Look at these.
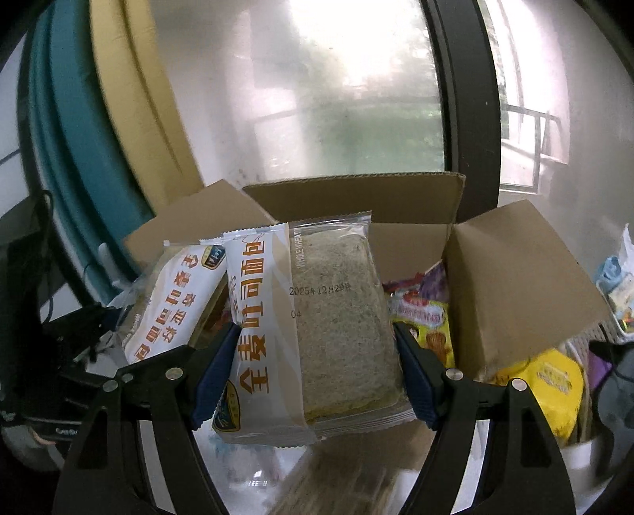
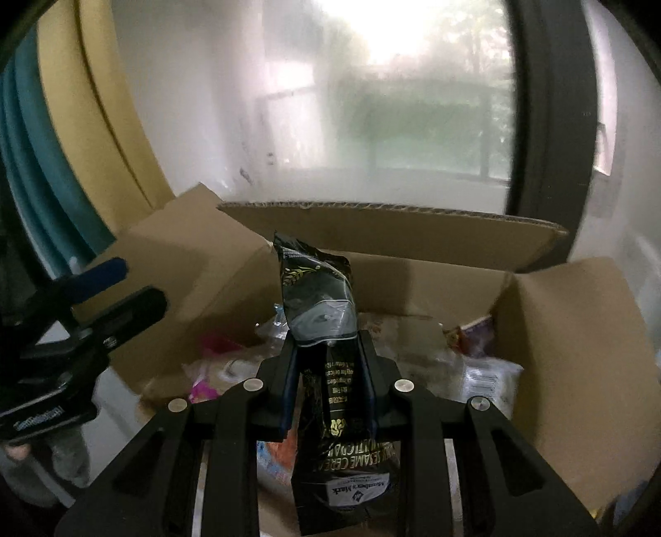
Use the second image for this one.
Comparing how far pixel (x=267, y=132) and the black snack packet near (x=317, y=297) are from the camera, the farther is pixel (x=267, y=132).
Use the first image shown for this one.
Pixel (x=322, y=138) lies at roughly 34 centimetres from the camera.
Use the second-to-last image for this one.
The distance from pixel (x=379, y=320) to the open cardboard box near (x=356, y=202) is 21 centimetres.
